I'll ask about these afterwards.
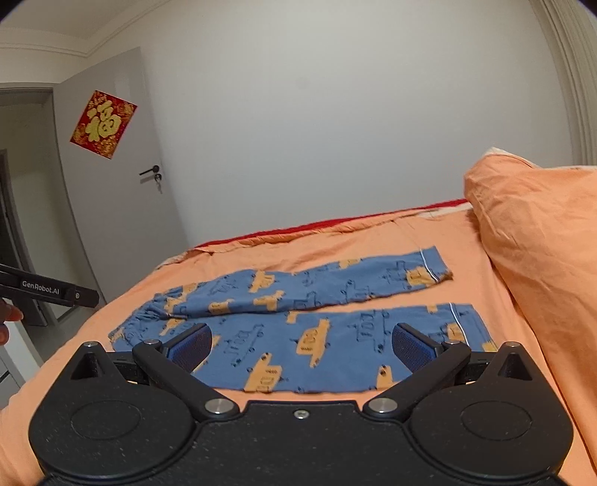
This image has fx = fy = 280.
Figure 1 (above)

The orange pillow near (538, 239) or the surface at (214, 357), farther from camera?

surface at (214, 357)

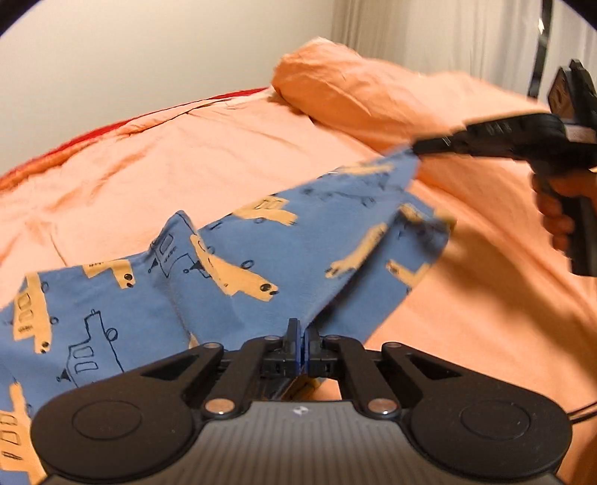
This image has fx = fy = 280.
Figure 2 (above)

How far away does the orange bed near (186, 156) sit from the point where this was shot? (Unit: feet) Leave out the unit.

1.2

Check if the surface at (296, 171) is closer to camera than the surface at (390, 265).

No.

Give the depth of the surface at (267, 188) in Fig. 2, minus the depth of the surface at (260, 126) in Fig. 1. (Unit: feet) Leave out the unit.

-4.4

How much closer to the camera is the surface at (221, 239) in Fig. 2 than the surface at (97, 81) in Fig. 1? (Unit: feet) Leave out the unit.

3.8

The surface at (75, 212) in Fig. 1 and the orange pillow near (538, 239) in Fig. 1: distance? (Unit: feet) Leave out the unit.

8.2

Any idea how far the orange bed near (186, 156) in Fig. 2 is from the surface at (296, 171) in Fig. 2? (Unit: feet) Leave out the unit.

0.6

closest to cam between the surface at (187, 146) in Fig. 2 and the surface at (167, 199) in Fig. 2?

surface at (167, 199) in Fig. 2

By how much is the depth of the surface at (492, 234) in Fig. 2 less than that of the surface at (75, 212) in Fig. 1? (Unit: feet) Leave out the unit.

4.3

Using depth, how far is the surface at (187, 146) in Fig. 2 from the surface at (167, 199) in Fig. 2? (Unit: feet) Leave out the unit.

0.5

